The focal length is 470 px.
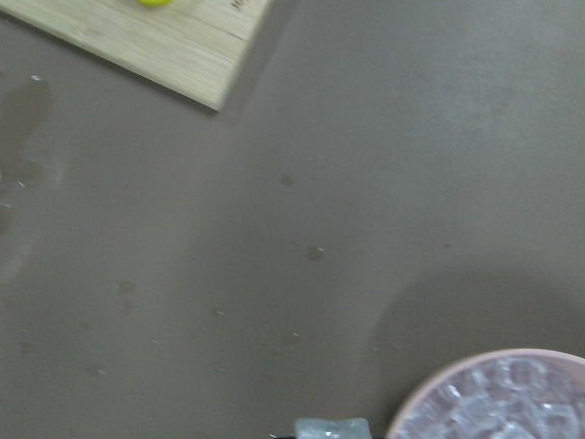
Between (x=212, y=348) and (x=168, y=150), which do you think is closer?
(x=212, y=348)

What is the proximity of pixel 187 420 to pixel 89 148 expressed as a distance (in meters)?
0.26

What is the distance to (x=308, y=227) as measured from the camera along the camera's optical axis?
41.3 cm

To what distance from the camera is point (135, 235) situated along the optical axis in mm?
426

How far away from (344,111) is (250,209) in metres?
0.12

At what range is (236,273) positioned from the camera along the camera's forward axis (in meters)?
0.41

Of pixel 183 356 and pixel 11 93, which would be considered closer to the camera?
pixel 183 356

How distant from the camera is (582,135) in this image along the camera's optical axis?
40.0 cm

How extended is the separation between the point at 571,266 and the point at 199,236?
318 millimetres

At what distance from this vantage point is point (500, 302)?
0.39 metres

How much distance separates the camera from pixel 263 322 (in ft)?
1.33

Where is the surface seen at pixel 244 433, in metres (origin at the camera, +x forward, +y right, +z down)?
(0.393, -0.040, 0.178)

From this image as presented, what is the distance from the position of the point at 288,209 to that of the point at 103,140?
0.19 metres

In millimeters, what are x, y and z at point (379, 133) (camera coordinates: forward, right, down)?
(417, 77, -77)

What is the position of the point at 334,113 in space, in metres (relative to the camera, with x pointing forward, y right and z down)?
(0.421, 0.038, -0.096)

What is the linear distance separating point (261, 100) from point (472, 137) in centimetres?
19.0

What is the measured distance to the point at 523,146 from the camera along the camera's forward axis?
40.5 centimetres

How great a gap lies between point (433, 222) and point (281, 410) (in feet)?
0.67

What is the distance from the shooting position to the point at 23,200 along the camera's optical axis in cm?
44.1

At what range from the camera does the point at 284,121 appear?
1.389 feet
